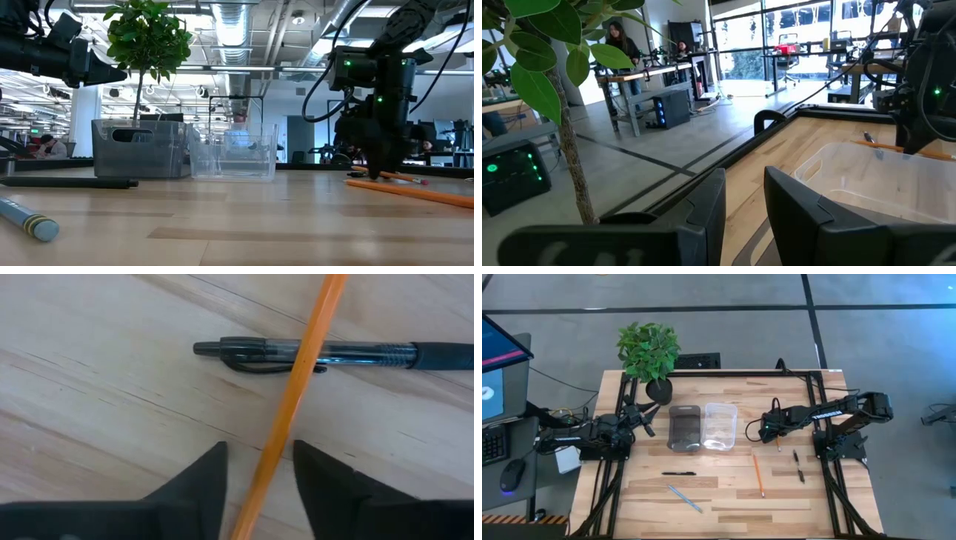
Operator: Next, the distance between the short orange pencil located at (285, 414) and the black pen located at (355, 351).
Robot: 3.8 cm
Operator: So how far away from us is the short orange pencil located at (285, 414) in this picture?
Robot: 9.8 cm
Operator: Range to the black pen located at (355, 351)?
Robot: 9.7 cm
